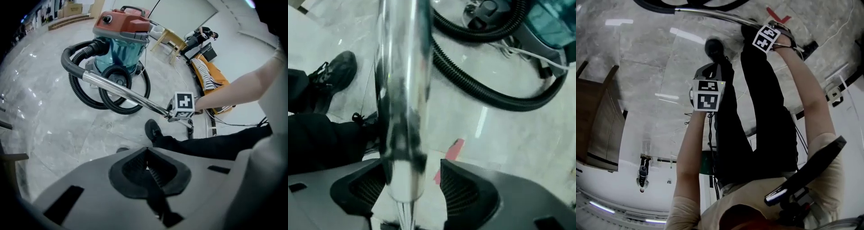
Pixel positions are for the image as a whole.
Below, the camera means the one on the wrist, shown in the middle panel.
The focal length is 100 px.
depth of pixel 481,46
A rough figure will do. -> 0.25 m.
Nearer to camera: pixel 464,102, or pixel 470,85? -> Pixel 470,85.
Does pixel 450,163 lie beyond 0.1 m of the camera? -> No.
Range to pixel 456,51? A rough figure will do. -> 0.24 m.
Estimate the true distance between pixel 481,46 and pixel 439,37. A rough figure will do. -> 0.13 m.
How far is pixel 439,37 from where the picture was taken? A rough figure will do. -> 0.24 m.
How far does the camera sit from pixel 485,151? A rough figure will do. -> 0.27 m.
